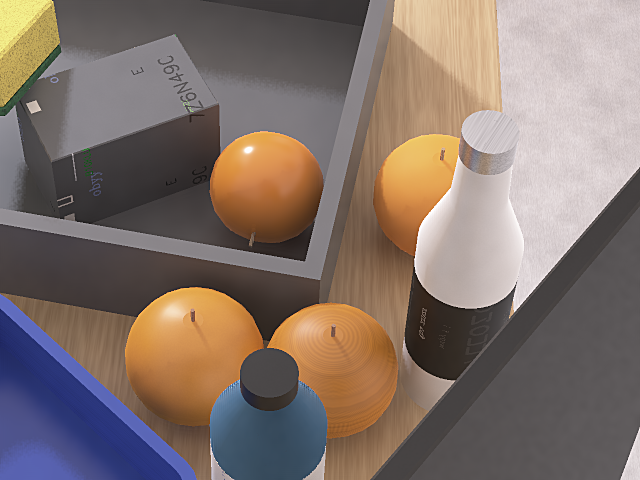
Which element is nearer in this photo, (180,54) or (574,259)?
(574,259)

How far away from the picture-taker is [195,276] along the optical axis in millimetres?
975

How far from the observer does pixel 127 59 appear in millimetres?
1054

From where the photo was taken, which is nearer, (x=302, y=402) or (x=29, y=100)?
(x=302, y=402)

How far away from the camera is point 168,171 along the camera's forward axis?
1.06m

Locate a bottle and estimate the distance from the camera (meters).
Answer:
(268, 423), 0.818 meters

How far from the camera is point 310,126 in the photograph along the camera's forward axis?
112.4 centimetres

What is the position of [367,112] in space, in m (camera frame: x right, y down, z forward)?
(0.033, -0.088, 1.097)

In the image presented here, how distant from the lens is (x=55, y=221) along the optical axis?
0.97 metres

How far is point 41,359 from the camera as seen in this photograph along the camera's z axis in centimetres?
96.0

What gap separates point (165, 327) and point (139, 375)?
33mm

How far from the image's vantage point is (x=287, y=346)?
3.058ft

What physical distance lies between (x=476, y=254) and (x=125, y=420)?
0.738ft

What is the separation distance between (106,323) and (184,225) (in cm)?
9.1

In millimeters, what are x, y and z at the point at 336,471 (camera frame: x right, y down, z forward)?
(10, 140, 959)

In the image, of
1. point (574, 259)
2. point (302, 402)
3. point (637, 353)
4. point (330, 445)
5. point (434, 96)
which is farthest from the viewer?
point (434, 96)

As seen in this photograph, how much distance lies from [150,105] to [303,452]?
298mm

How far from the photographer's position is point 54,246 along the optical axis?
3.211ft
